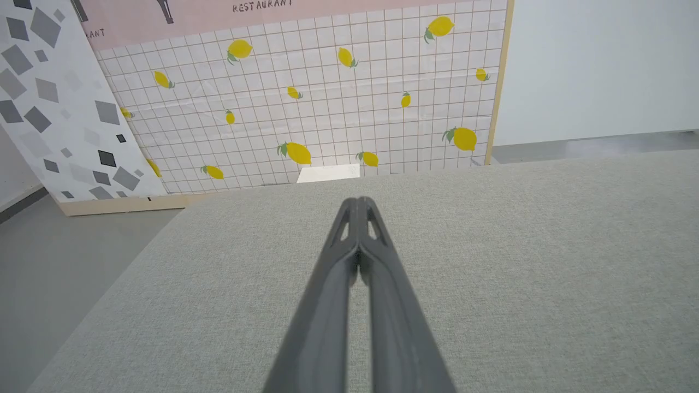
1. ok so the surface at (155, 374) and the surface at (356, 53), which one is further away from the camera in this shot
The surface at (356, 53)
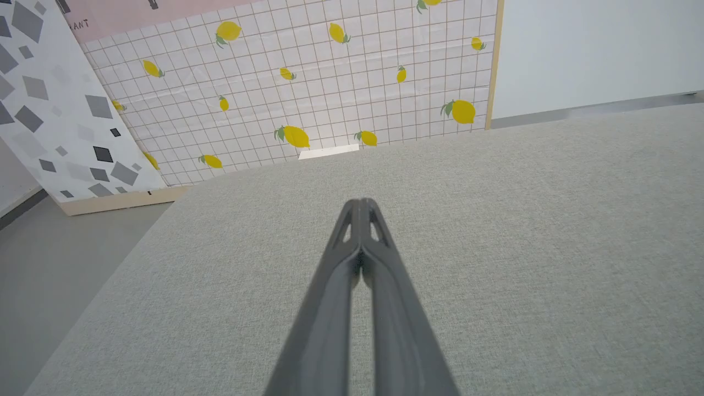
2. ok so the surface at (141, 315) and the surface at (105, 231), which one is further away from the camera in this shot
The surface at (105, 231)
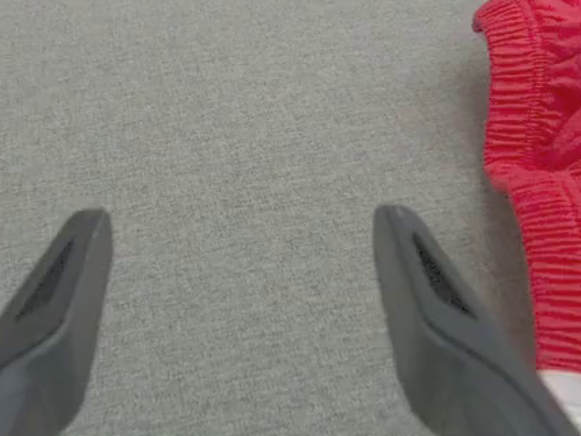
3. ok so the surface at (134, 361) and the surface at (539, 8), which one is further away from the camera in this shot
The surface at (539, 8)
